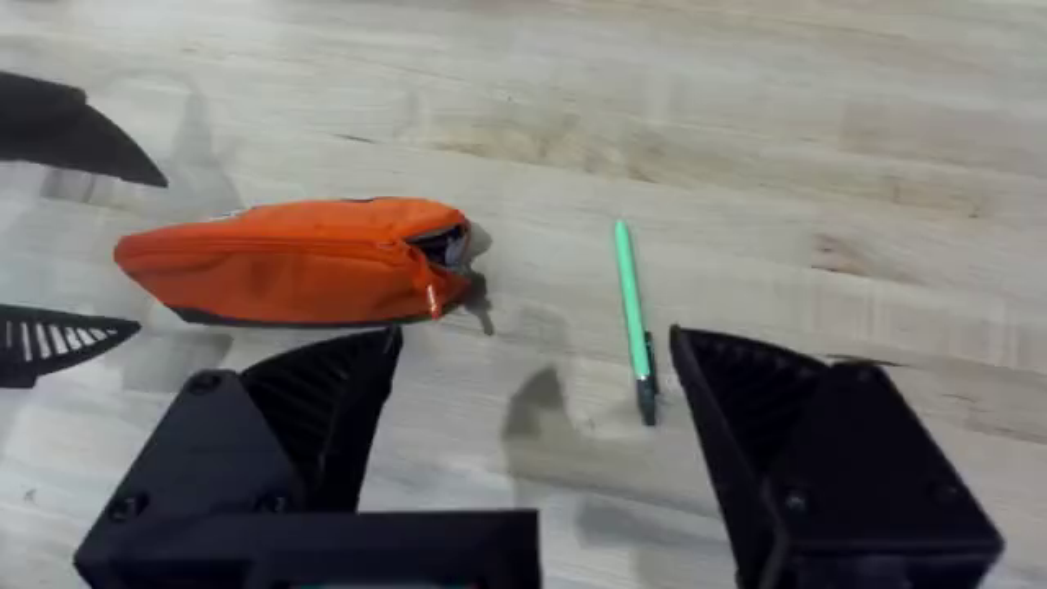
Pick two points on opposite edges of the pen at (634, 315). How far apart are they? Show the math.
True size ≈ 14.6 cm
Edge pixels: (621, 221), (651, 426)
Size in the image = √((651 − 621)² + (426 − 221)²) = 207 px
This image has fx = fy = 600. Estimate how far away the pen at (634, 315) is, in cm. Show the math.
Distance = focal length × true size ÷ size in the image = 600 × 14.6 ÷ 207 = 42.3 cm
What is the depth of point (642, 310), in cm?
42.6
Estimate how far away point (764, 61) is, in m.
0.46
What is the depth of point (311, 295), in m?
0.39
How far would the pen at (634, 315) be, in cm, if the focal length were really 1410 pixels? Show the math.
Distance = focal length × true size ÷ size in the image = 1410 × 14.6 ÷ 207 = 99.4 cm
